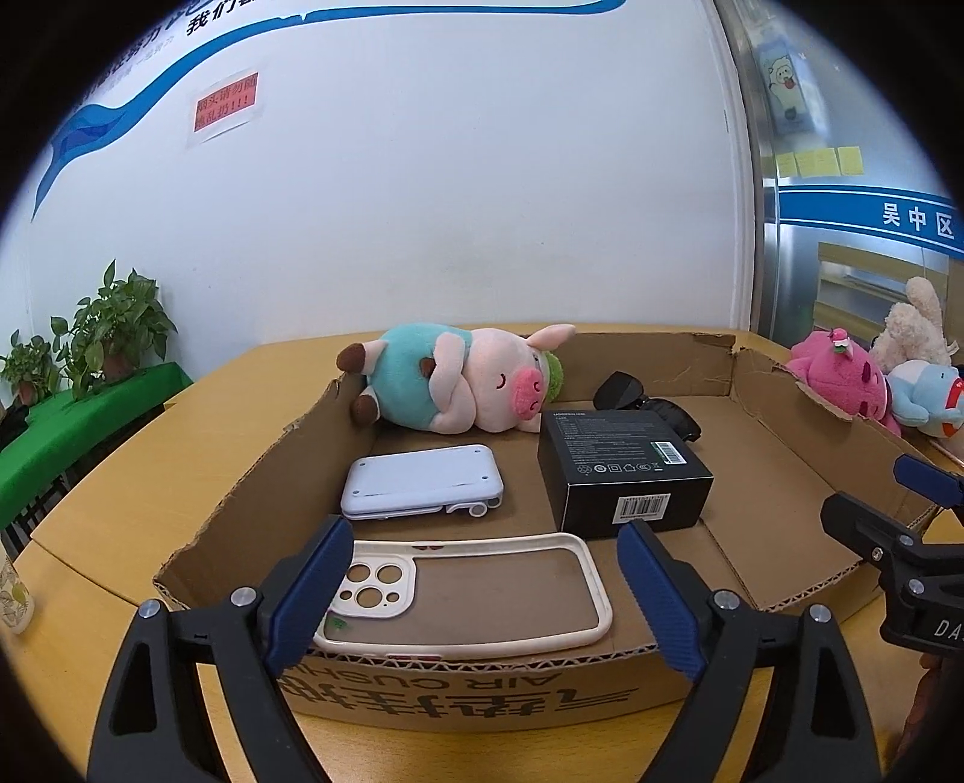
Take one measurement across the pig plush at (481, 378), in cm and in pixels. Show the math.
True size ≈ 17.9 cm
Edge pixels: (365, 378), (561, 379)
Size in the image = √((561 - 365)² + (379 - 378)²) = 196 px
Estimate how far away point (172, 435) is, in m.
0.372
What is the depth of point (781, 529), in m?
0.192
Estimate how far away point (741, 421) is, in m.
0.339
